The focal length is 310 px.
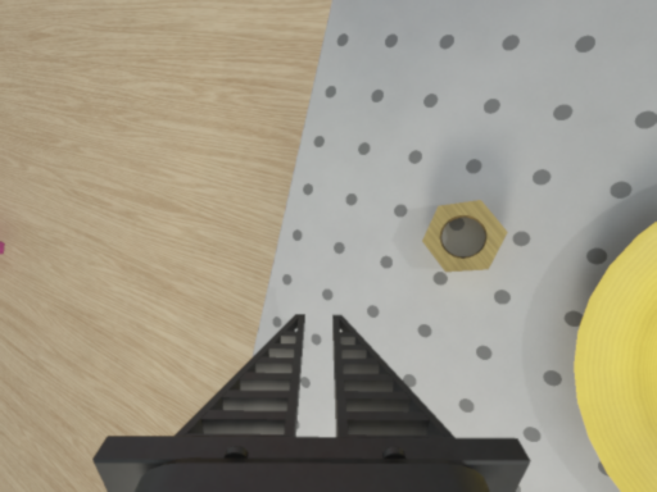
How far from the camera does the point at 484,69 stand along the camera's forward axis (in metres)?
0.155

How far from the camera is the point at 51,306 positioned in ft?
6.245

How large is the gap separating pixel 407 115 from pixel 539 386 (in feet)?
0.497

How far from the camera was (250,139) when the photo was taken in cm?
128.0

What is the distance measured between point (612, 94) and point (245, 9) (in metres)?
1.526

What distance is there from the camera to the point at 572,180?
142mm

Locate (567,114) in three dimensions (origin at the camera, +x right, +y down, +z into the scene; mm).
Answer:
(109, -60, 142)

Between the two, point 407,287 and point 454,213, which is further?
point 407,287

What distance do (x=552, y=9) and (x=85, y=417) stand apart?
2481 millimetres

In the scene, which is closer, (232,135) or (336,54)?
(336,54)

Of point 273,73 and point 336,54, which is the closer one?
point 336,54

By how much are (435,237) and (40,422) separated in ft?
9.406

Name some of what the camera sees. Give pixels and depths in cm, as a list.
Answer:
- nut [477, 213]: 14.2 cm

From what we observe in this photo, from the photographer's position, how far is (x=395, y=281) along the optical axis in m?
0.175

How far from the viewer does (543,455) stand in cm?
14.9

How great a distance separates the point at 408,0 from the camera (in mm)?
169

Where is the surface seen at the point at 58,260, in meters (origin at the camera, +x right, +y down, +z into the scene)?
(-1.617, 0.088, 1.864)

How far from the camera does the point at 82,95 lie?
5.680 feet
